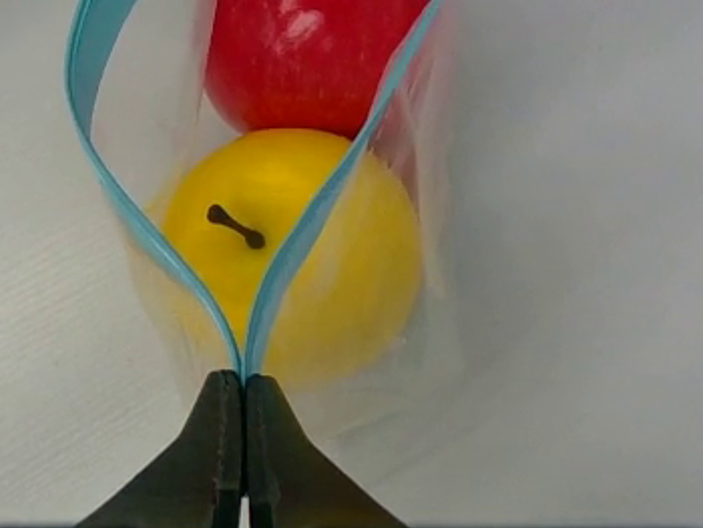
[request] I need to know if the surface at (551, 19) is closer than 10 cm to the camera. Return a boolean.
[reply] False
